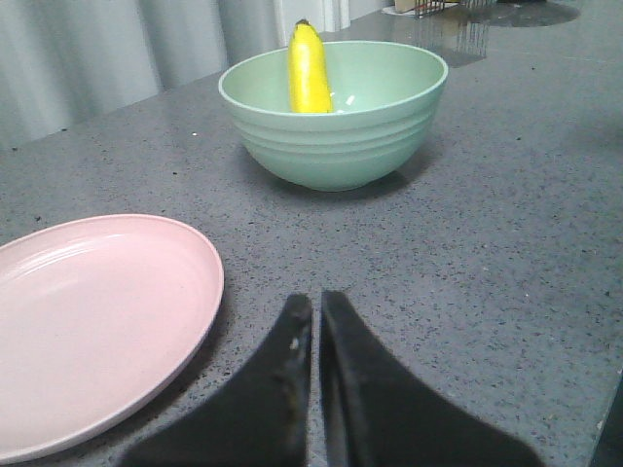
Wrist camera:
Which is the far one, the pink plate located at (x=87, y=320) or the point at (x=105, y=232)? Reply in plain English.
Looks like the point at (x=105, y=232).
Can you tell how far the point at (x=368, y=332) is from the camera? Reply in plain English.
The depth is 92mm.
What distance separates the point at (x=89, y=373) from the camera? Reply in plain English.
I'd say 278mm.
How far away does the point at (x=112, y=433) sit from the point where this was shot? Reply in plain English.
Close to 250mm.
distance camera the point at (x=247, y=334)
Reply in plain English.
Close to 301mm.
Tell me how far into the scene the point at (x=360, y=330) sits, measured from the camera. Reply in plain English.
The point at (x=360, y=330) sits about 92mm away.
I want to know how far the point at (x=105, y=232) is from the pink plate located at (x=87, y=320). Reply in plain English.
Around 94mm, point to point.
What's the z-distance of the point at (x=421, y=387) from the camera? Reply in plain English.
Roughly 72mm.
